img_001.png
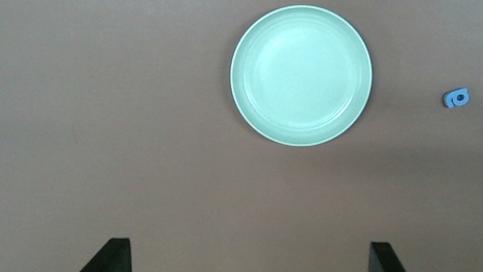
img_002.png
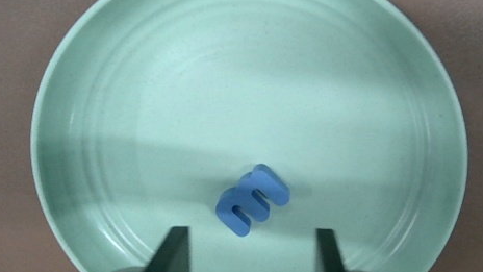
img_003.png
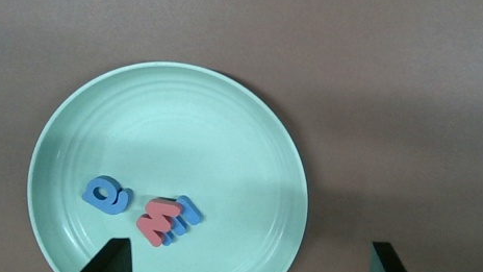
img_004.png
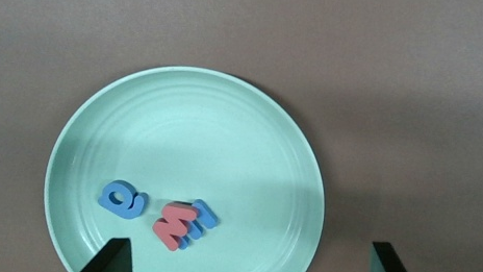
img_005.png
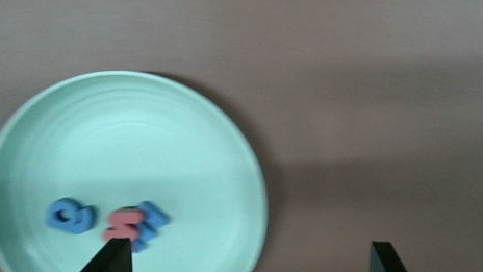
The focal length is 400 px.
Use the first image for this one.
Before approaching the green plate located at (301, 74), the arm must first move 1.8 inches right and 2.9 inches up.
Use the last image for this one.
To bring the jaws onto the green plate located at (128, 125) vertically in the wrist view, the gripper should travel 1.5 inches up.
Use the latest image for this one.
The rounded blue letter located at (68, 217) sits 8.1 inches from the gripper's fingertips.
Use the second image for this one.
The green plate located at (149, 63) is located 4.0 inches from the end effector's fingertips.
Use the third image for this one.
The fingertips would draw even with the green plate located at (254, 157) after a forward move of 5.5 inches.
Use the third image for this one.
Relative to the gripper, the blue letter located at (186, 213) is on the left.
